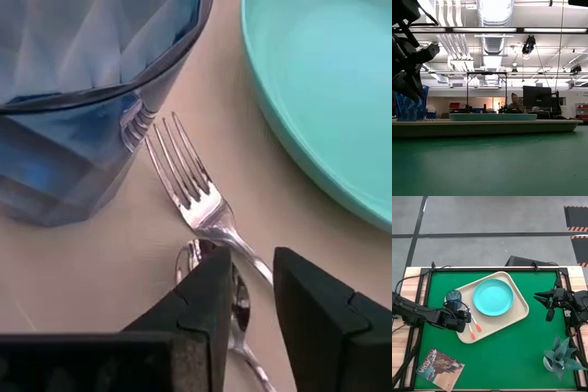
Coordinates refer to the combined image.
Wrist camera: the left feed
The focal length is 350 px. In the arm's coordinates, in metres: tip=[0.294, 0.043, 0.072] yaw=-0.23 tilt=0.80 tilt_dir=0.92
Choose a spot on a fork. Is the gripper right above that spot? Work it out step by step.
Fork: pixel (187, 184)
Where the gripper would land: (190, 285)
Gap right in the image ≈ -0.002 m
Gap up in the image ≈ 0.052 m
Image right, in the arm's axes = (cos(yaw), sin(yaw)) = (cos(-0.23), sin(-0.23)) = (0.974, -0.228)
Image up, in the arm's axes = (-sin(yaw), cos(yaw)) = (0.228, 0.974)
Move = gap right × image right + gap up × image up = -0.002 × (0.974, -0.228) + 0.052 × (0.228, 0.974) = (0.010, 0.051) m
Goal = tip + move = (0.294, 0.043) + (0.010, 0.051) = (0.304, 0.094) m
Distance to move = √(0.010² + 0.051²) = 0.052 m
Lined up (within 0.02 m)? 0.052 ≥ 0.02, so no
